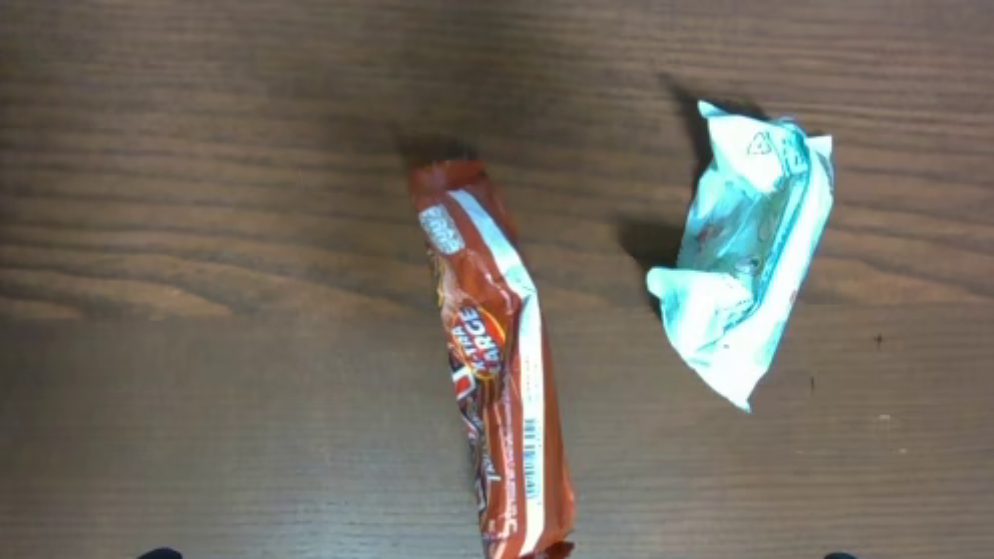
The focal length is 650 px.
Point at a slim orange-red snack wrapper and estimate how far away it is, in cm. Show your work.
Pixel: (491, 313)
Edge pixels: (454, 381), (550, 362)
Size in the image = sqrt((550 - 454)^2 + (381 - 362)^2) = 98 px
Physical size: about 4.1 cm
Distance = focal length * physical size / size in the image = 650 * 4.1 / 98 = 27.2 cm
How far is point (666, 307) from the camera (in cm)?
26.1
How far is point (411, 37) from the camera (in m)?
0.285
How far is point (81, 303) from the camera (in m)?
0.268
